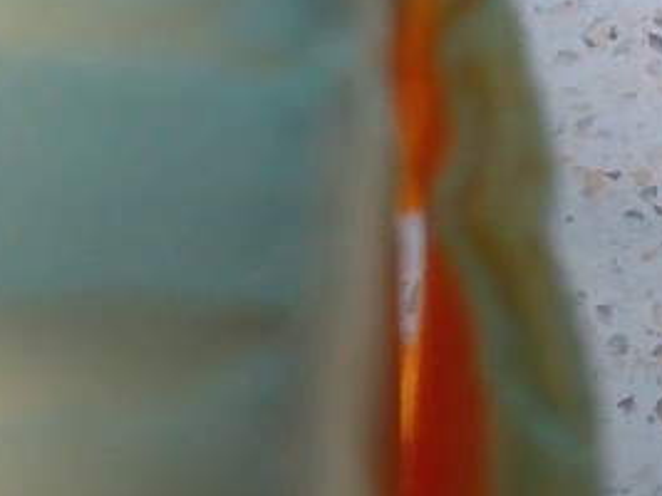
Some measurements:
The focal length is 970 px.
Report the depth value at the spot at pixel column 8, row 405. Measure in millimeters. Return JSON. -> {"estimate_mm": 112}
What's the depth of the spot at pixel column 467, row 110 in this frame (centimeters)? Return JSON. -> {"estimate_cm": 12.8}
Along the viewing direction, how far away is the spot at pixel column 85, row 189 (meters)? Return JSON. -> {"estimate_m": 0.124}
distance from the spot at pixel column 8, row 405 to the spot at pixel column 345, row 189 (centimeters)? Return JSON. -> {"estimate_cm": 4.8}
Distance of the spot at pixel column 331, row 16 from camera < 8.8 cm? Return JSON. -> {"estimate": false}
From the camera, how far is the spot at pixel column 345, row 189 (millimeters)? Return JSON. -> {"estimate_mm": 123}
